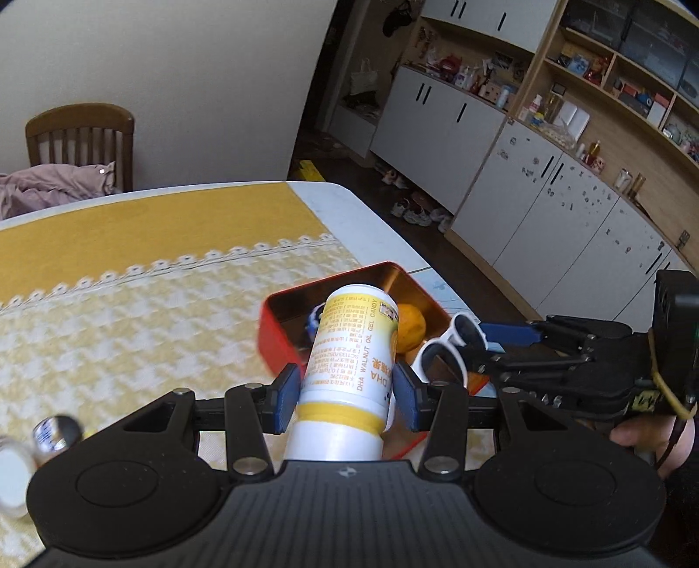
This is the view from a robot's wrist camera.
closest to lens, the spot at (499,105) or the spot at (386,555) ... the spot at (386,555)
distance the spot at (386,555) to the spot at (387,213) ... 2.28 metres
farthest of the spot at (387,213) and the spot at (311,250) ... the spot at (387,213)
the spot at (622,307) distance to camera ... 1.31 metres
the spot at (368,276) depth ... 0.38 metres
